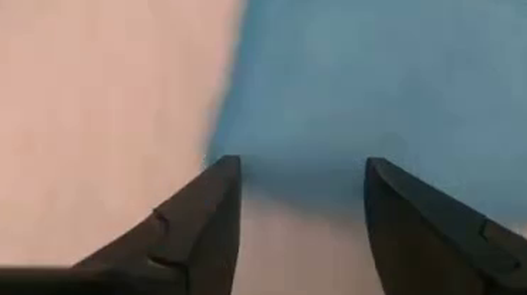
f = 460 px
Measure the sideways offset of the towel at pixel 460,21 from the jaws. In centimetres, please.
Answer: Estimate: 5.1 centimetres to the right.
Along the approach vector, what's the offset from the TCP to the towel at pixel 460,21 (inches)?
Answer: 1.8 inches more.
